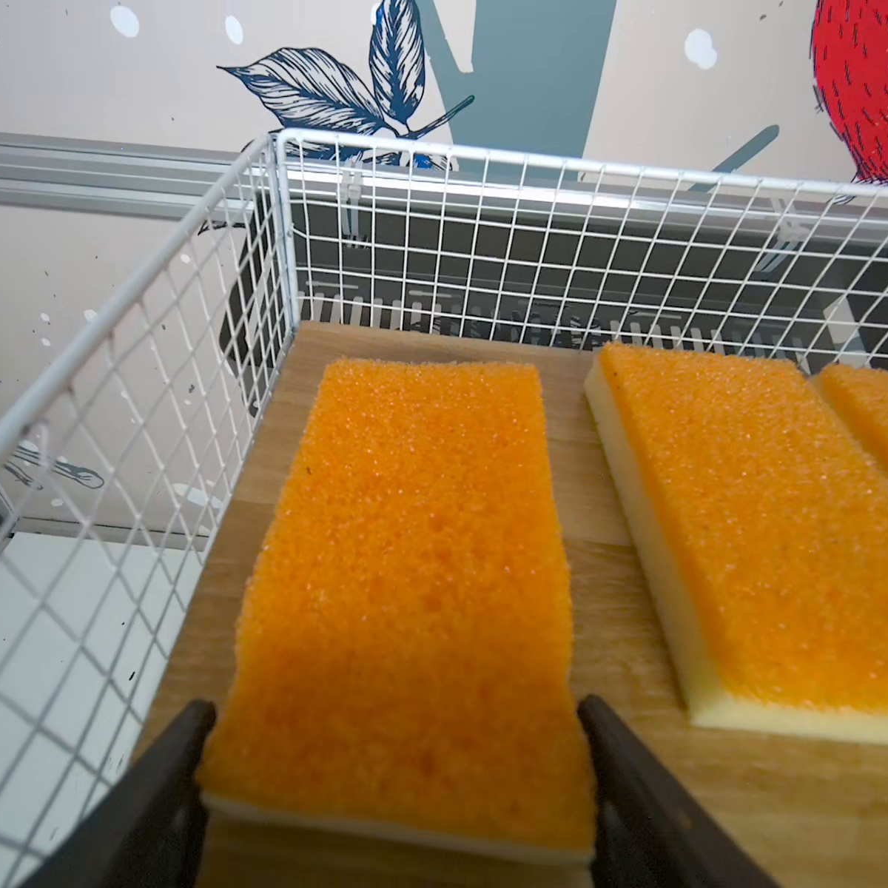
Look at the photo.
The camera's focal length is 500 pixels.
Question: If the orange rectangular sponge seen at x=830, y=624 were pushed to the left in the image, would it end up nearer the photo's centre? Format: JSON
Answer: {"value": "yes"}

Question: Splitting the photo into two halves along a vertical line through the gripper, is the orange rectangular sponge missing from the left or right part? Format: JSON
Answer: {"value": "left"}

